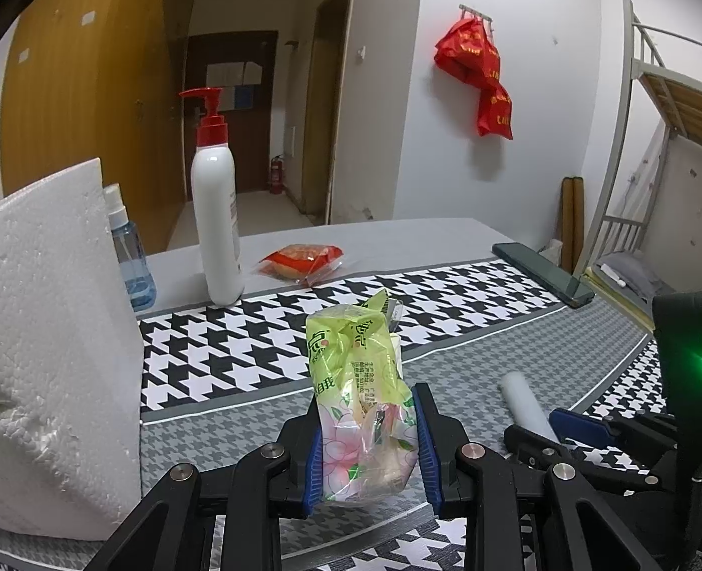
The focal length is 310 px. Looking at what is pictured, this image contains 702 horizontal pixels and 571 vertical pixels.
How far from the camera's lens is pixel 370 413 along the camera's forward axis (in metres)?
0.100

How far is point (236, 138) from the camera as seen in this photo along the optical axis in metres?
3.151

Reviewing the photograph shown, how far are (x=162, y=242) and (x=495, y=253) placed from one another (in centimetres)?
229.4

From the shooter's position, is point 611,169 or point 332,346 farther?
point 611,169

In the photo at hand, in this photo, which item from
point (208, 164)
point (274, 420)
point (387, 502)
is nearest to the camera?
point (387, 502)

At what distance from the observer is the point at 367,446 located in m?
0.094

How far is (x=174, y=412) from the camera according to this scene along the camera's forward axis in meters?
0.173

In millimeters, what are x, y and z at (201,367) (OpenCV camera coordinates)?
(-117, 61, 212)

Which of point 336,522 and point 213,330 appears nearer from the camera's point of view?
point 336,522

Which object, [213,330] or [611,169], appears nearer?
[213,330]

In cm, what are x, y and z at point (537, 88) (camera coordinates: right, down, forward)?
(101.9, -115.6, 125.4)

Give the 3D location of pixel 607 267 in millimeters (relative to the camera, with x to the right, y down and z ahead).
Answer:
(1212, -116, 1096)

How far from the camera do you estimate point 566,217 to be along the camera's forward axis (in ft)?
5.860

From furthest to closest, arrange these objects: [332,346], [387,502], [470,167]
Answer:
[470,167]
[387,502]
[332,346]

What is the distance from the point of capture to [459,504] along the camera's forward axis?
0.059 meters

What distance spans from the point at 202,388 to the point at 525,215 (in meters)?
2.017

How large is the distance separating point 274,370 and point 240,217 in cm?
280.0

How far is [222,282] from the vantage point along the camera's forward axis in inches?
10.49

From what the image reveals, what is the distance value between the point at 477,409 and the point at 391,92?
4.634 feet

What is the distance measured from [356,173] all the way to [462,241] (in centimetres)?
133.9

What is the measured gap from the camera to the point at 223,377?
206 millimetres

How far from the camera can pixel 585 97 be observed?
1.381 meters

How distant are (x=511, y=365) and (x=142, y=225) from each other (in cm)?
194.6
